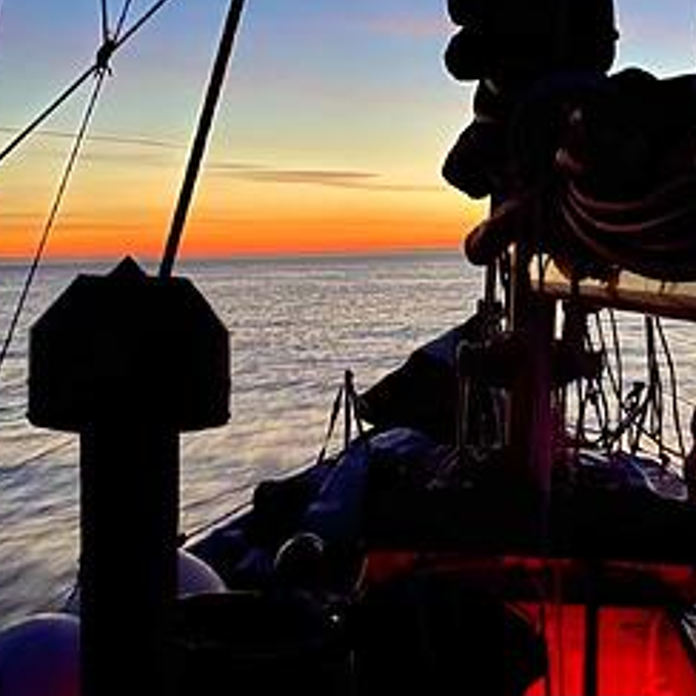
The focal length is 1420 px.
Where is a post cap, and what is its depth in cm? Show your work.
Position in the image: (129, 355)
Endpoints: (32, 355), (229, 355)
Span in the image = 229 - 32 = 197 px
True span ≈ 25.5 cm
Depth = focal length * true span / span in the image = 1420 * 25.5 / 197 = 183.8 cm
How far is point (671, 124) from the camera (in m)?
2.159
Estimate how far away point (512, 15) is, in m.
2.979
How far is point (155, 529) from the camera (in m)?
1.904
